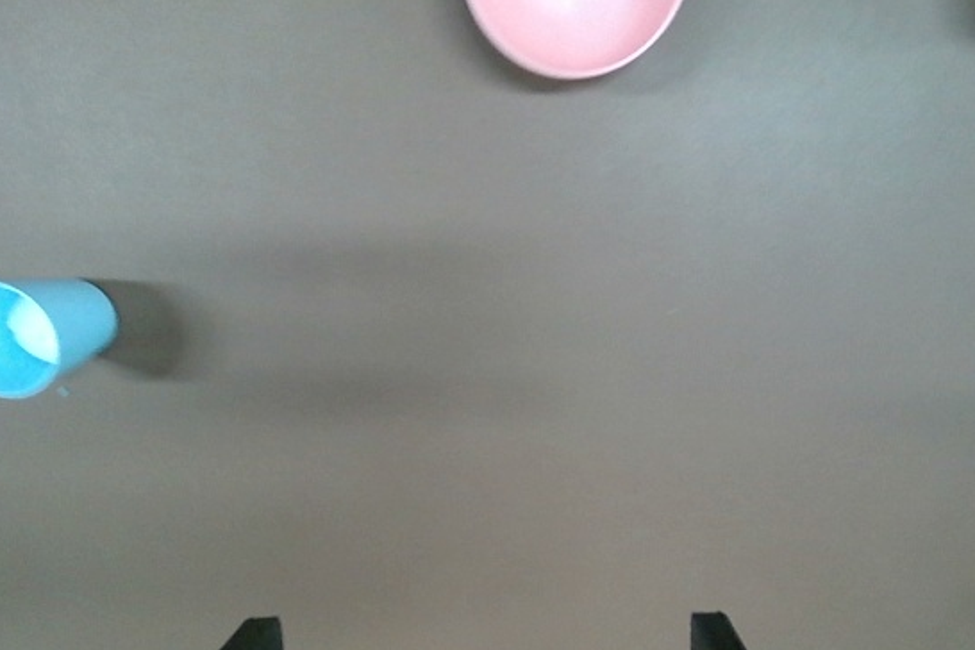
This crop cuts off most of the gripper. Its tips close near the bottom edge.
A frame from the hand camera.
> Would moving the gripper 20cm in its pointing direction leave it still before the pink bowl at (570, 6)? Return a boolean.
True
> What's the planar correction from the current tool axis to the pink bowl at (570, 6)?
Move 3.6cm right and 26.2cm up.
